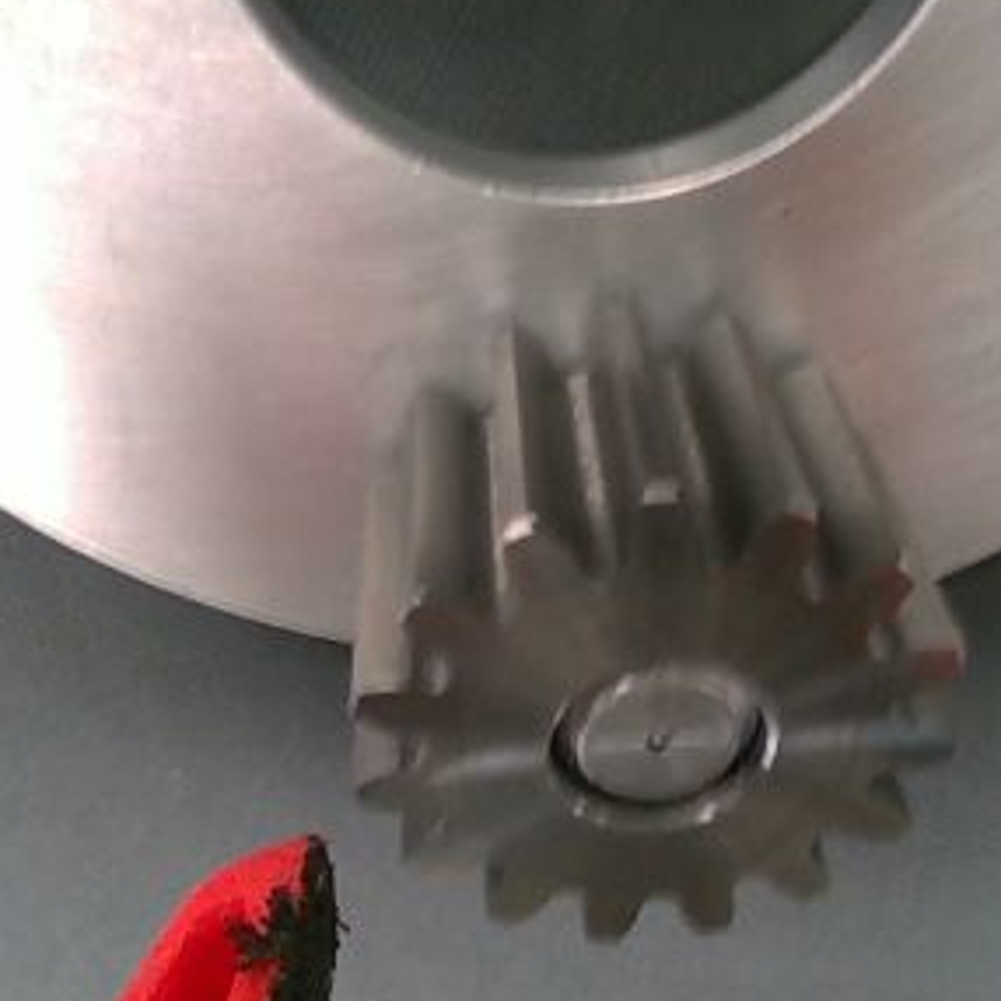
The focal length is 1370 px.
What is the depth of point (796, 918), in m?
0.159
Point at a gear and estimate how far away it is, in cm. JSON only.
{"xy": [652, 656], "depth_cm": 8.2}
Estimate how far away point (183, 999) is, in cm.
7.7
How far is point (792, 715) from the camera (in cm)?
8.5
